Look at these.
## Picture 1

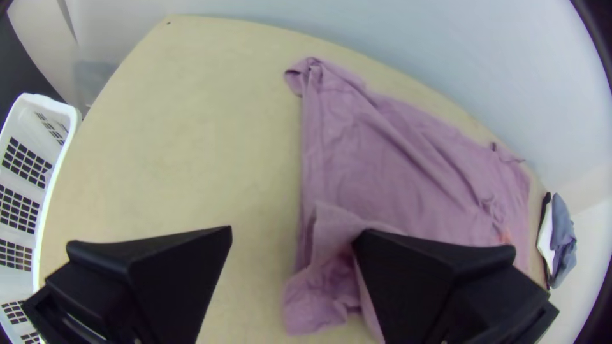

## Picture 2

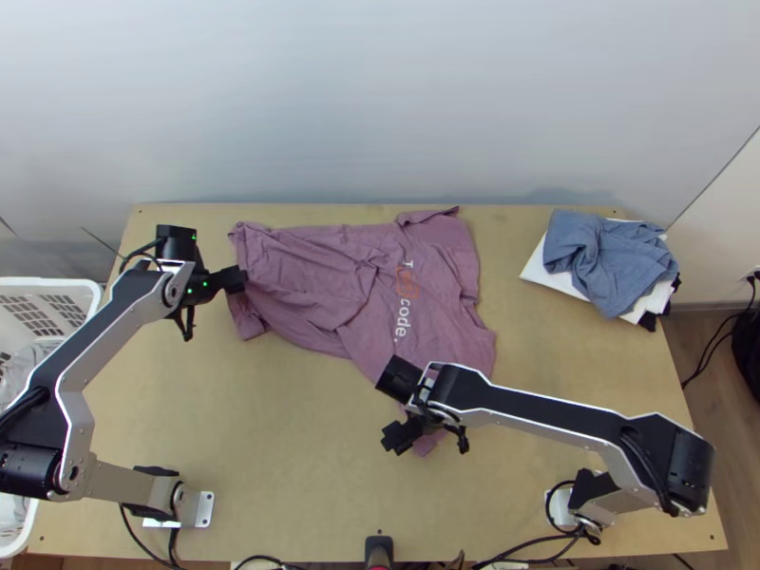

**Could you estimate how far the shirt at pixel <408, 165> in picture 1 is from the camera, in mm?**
It's about 239 millimeters away.

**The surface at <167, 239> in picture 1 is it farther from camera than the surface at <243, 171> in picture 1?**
no

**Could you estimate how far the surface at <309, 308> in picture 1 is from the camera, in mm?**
The camera is 170 millimeters from the surface at <309, 308> in picture 1.

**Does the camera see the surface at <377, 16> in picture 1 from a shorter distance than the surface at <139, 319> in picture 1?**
no

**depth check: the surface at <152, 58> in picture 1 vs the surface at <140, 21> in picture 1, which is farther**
Looks like the surface at <140, 21> in picture 1.

